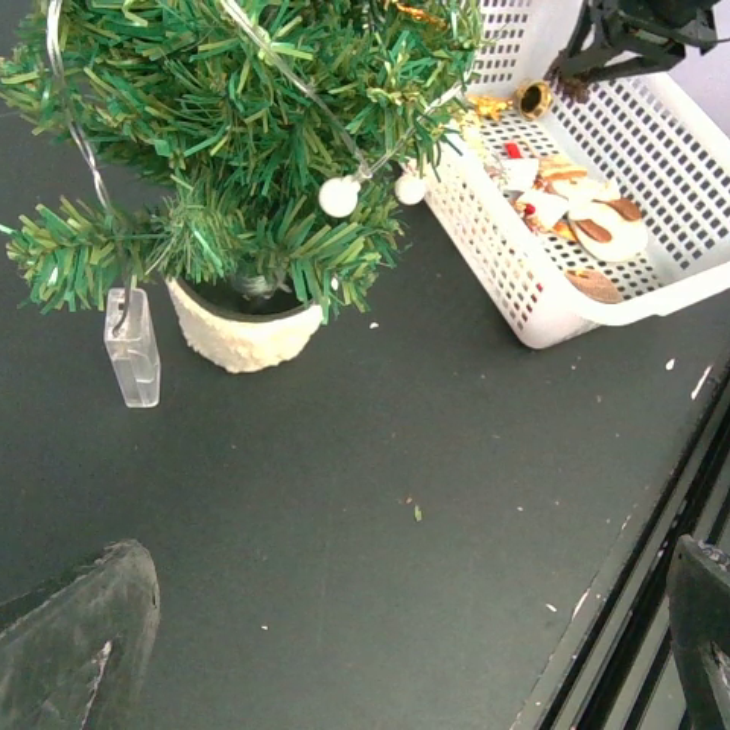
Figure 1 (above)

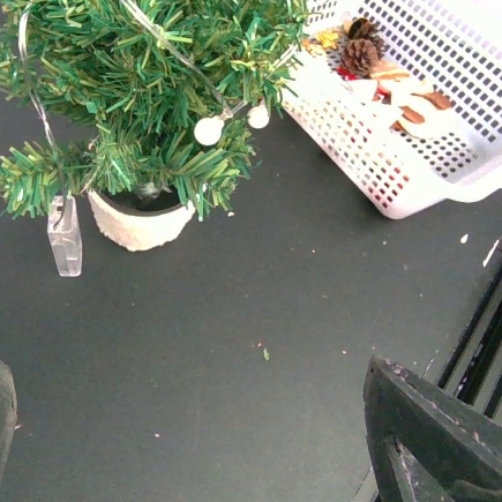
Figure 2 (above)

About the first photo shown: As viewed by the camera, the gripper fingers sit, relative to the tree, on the right.
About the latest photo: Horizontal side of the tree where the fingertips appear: right
